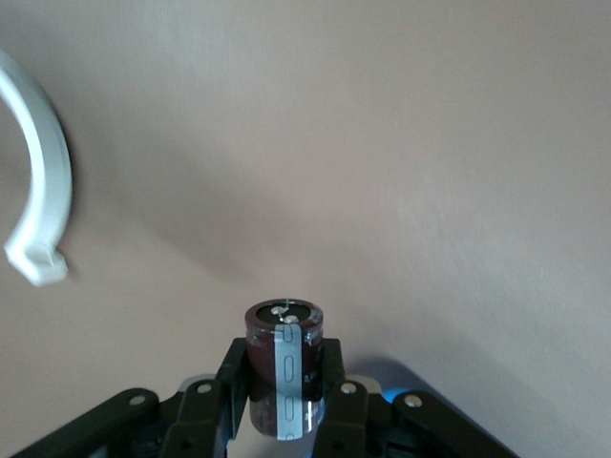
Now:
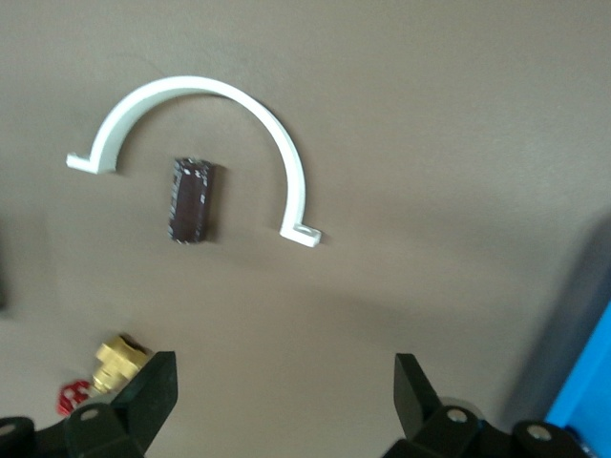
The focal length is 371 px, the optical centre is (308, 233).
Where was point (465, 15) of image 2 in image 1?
[289, 110]
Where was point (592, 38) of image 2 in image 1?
[396, 189]
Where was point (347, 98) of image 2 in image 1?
[143, 138]
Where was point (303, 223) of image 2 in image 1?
[54, 248]
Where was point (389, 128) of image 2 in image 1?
[177, 188]
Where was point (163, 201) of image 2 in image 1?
out of view
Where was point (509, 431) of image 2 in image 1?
on the gripper
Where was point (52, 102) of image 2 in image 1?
out of view
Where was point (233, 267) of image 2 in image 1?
out of view
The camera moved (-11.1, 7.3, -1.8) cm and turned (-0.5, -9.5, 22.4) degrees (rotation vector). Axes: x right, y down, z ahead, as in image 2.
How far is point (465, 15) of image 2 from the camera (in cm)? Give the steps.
In image 1: (289, 110)
Lens distortion: small
With the camera's turn undone = (289, 110) rotated by (0.5, 9.5, -22.4) degrees = (303, 112)
Shift in x = 303 - 465 = -162 px
Pixels from centre = 303 - 308 = -5 px
Depth = (focal length * move right - pixels from centre * move ahead) / shift = (371 * (-11.1) - (-5) * (-1.8)) / (-162) = (-4118.1 - 9) / (-162) = -4127.1 / (-162) = 25.5 cm
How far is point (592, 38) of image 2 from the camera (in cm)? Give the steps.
In image 1: (396, 189)
Lens distortion: small
With the camera's turn undone = (396, 189) rotated by (0.5, 9.5, -22.4) degrees = (437, 139)
Shift in x = 437 - 592 = -155 px
Pixels from centre = 437 - 308 = 129 px
Depth = (focal length * move right - pixels from centre * move ahead) / shift = (371 * (-11.1) - 129 * (-1.8)) / (-155) = (-4118.1 - (-232.2)) / (-155) = -3885.9 / (-155) = 25.1 cm
